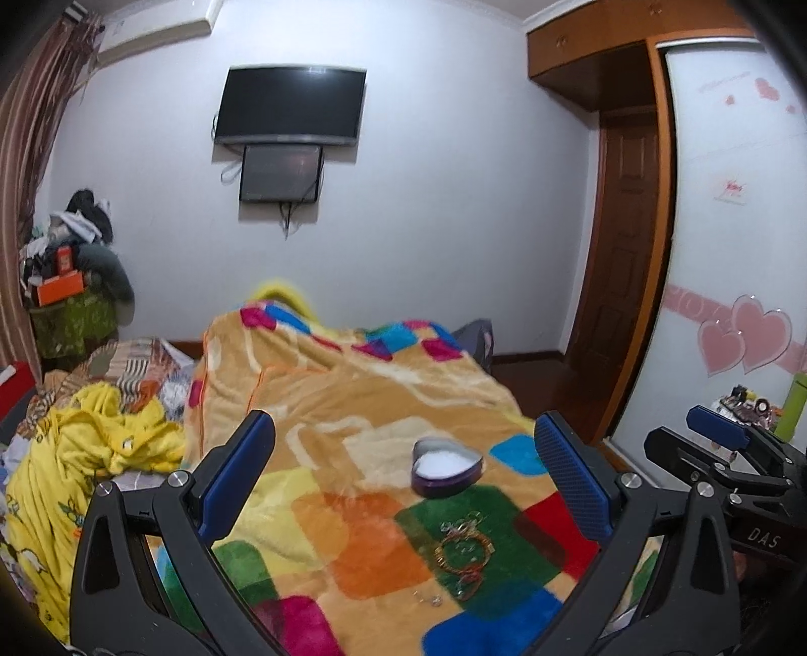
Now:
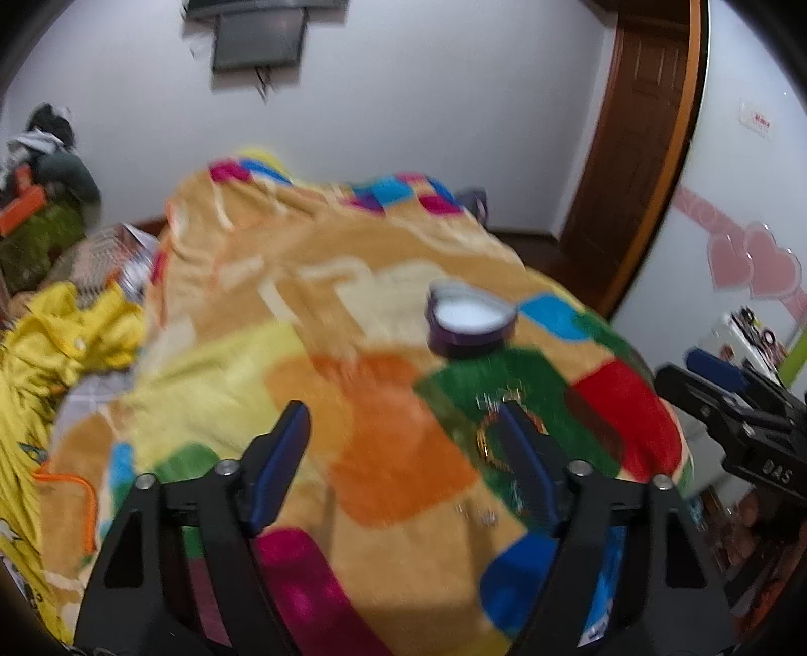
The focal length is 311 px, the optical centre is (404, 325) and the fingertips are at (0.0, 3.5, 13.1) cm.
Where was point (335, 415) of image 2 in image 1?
[337, 531]
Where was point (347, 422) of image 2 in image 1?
[344, 536]
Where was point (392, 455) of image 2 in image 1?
[372, 558]
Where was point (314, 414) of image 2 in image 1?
[322, 530]
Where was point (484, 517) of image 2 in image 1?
[432, 600]
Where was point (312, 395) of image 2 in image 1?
[322, 519]
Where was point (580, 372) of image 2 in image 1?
[532, 501]
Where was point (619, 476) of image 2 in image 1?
[554, 579]
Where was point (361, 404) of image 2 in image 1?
[355, 526]
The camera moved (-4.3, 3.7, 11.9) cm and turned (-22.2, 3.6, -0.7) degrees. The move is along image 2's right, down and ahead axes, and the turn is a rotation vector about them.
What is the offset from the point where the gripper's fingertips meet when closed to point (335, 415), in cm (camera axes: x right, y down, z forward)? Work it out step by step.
Same point in image 1: (337, 531)
Lens distortion: too large to triangulate
Depth by eye ≈ 19.0 cm
Right of the camera ≈ -4.4 cm
Down from the camera ≈ 5.7 cm
From the fingertips = (right, down, depth) - fingertips = (-4.4, 5.7, 19.0) - (0.0, 3.5, 13.1) = (-4.4, 2.2, 5.9) cm
Between the fingers? no
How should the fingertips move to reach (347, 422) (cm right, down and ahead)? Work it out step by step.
Same point in image 1: (344, 536)
Lens distortion: too large to triangulate
Depth by eye ≈ 18.8 cm
Right of the camera ≈ -3.6 cm
Down from the camera ≈ 6.1 cm
From the fingertips = (right, down, depth) - fingertips = (-3.6, 6.1, 18.8) - (0.0, 3.5, 13.1) = (-3.6, 2.6, 5.7) cm
Between the fingers? no
